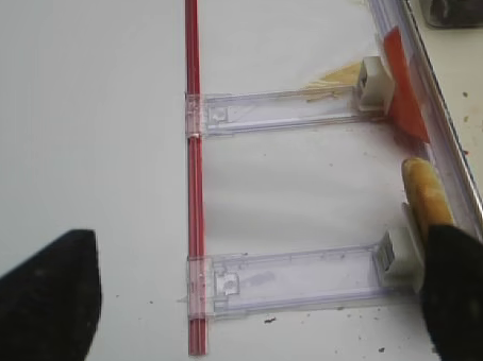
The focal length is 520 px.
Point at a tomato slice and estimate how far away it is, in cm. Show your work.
Position in the image: (404, 93)
Opposite edges: (384, 37), (413, 142)
Apparent size = sqrt((413 - 384)^2 + (142 - 37)^2) = 109 px
Physical size: about 8.1 cm
Distance = focal length * physical size / apparent size = 520 * 8.1 / 109 = 38.6 cm
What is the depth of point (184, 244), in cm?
35.0
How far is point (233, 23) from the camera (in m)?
0.461
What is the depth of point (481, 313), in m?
0.094
